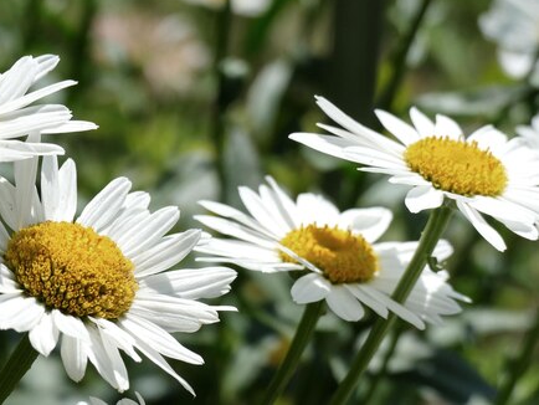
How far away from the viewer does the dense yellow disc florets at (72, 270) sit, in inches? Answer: 13.7 in
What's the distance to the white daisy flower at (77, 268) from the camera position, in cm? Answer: 34.8 cm
